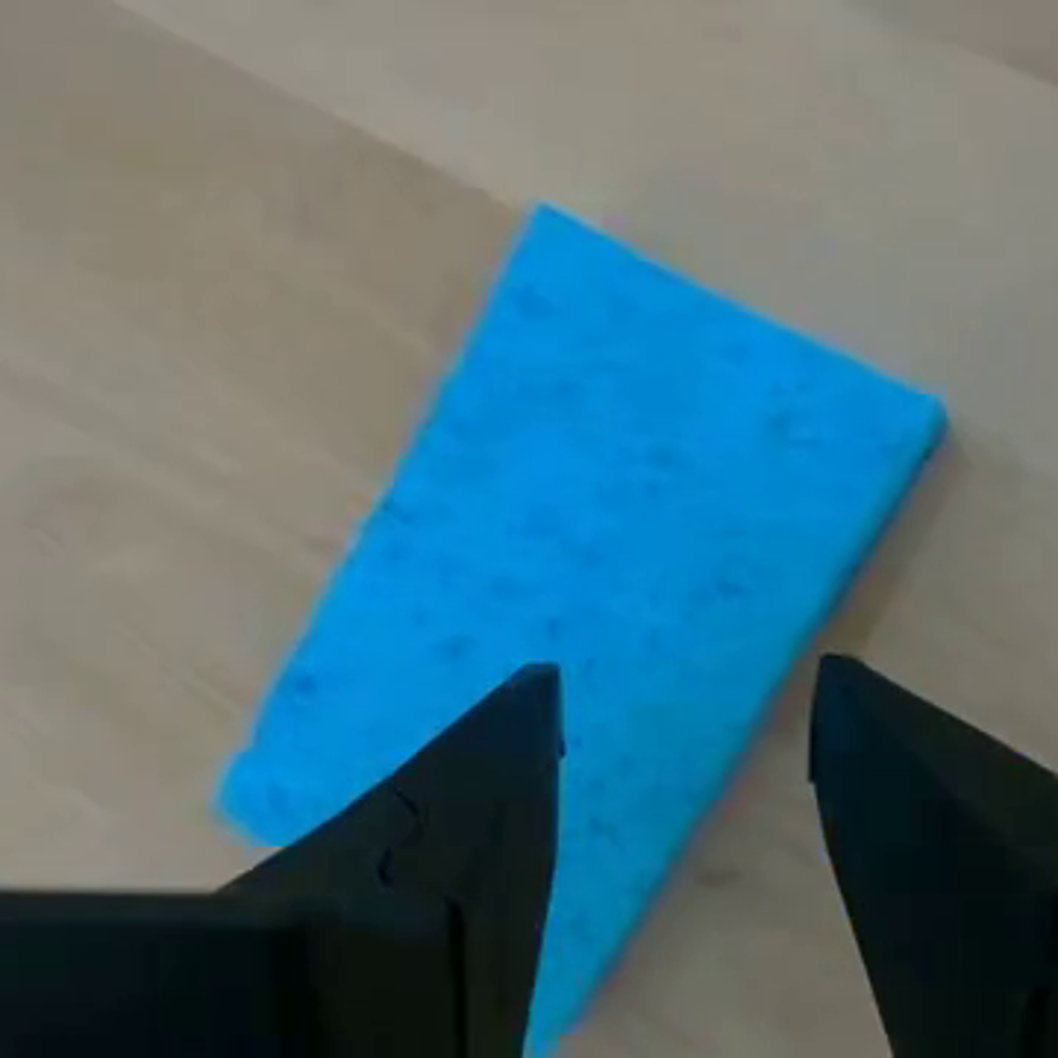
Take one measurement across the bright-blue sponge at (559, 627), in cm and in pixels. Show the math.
True span: about 6.2 cm
Endpoints: (368, 523), (752, 734)
Span in the image = sqrt((752 - 368)^2 + (734 - 523)^2) = 438 px
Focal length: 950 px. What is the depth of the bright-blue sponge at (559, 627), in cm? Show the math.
Distance = focal length * true span / span in the image = 950 * 6.2 / 438 = 13.4 cm
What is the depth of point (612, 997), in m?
0.143
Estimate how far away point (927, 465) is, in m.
0.130
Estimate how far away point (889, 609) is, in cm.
13.2
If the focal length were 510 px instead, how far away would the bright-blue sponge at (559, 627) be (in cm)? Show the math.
Distance = focal length * true span / span in the image = 510 * 6.2 / 438 = 7.2 cm
